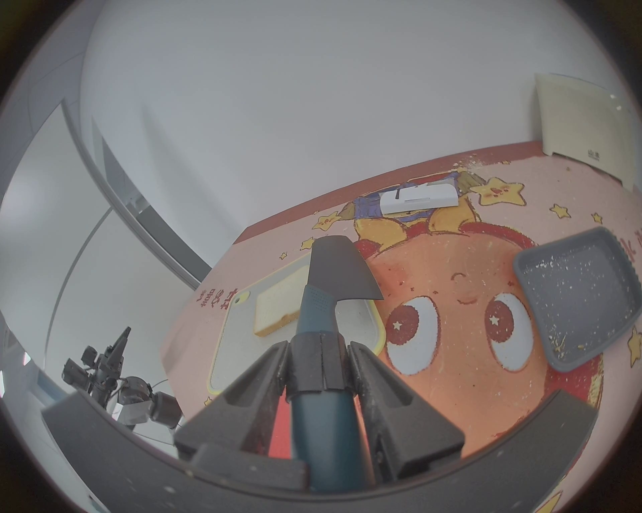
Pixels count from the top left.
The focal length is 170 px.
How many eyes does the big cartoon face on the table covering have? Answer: The cartoon face has two eyes.
Find the distance between the point at (x=183, y=358) and the camera. Answer: About 0.277 meters.
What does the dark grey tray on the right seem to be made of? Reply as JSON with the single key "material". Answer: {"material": "plastic"}
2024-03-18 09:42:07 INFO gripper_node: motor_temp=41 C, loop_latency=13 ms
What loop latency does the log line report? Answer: The log line reports a loop latency of 13 ms.
Next, the distance between the point at (x=446, y=226) and the spot at (x=230, y=340). Answer: About 0.350 meters.
Please report how much more distance separates the camera from the point at (x=242, y=109) than from the spot at (x=230, y=340). Answer: About 0.128 meters.
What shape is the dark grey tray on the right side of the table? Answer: Square with rounded corners
